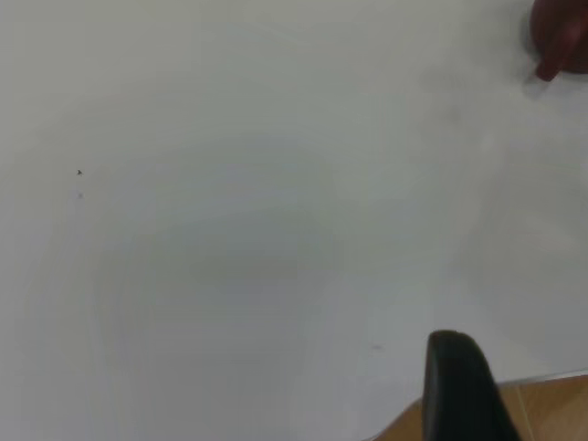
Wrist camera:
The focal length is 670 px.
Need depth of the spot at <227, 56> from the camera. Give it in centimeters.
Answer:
58.1 cm
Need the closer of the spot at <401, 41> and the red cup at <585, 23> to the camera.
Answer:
the red cup at <585, 23>
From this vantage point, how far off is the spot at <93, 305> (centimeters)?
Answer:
48.8 cm
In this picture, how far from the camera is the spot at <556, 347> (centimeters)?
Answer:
47.5 cm
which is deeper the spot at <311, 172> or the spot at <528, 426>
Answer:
the spot at <528, 426>
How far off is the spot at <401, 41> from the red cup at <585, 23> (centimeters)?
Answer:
15.0 cm
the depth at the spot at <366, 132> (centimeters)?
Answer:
54.9 cm
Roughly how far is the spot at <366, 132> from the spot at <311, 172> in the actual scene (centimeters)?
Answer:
5.9 cm
